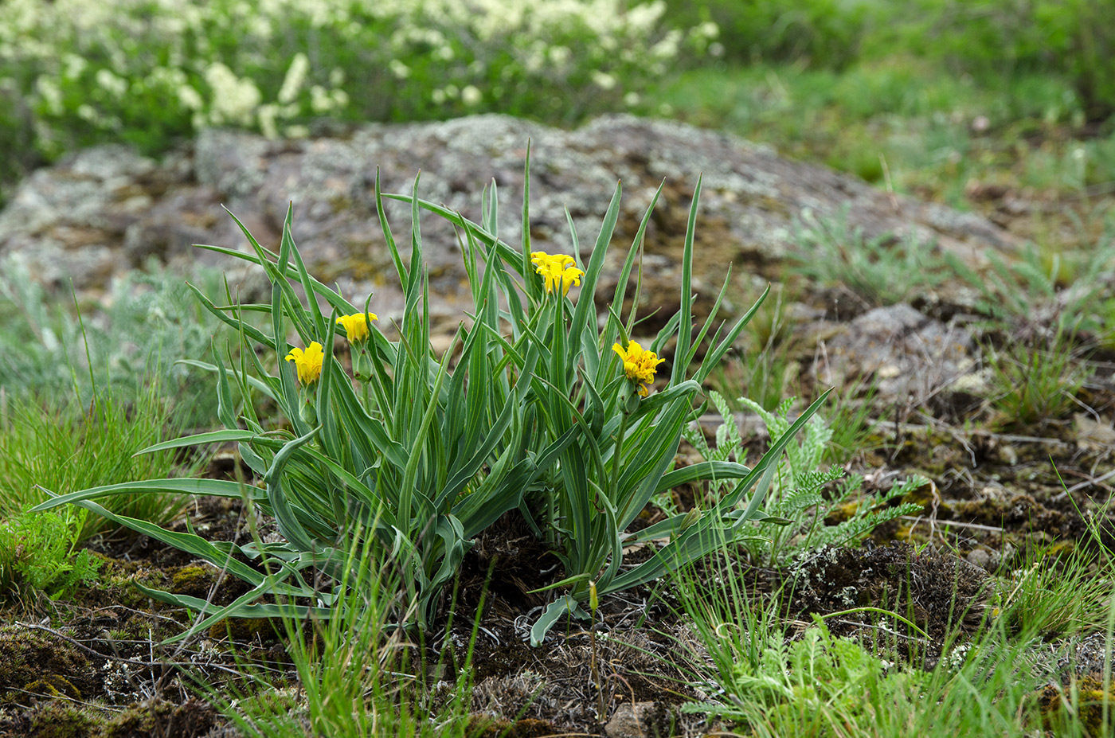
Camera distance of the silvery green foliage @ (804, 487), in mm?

493mm.

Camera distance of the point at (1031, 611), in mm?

468mm.

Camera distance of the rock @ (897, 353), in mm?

779mm.

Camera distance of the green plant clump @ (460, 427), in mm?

466mm.

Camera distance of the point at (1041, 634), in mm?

471mm.

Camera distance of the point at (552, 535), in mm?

496mm.

